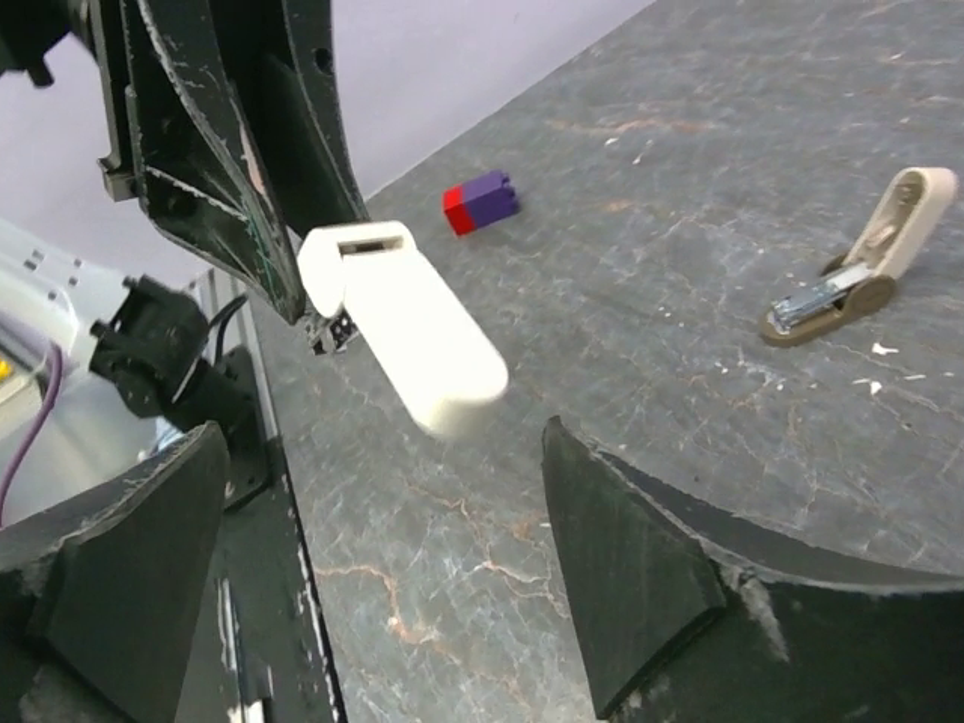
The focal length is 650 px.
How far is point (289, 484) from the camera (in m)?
0.505
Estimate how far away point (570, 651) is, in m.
0.322
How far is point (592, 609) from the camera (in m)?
0.114
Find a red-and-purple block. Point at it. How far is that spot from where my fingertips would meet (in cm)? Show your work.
Where the fingertips would meet: pixel (383, 437), depth ≈ 15.0 cm
Red-and-purple block: pixel (479, 202), depth ≈ 57.6 cm
Ahead = object depth - fingertip depth = 57.6 - 15.0 = 42.6 cm
Right of the fingertips ≈ 8.1 cm
Down from the fingertips ≈ -15.9 cm
Distance = √(ahead² + right² + down²) = √(42.6² + 8.1² + (-15.9)²) = 46.2 cm
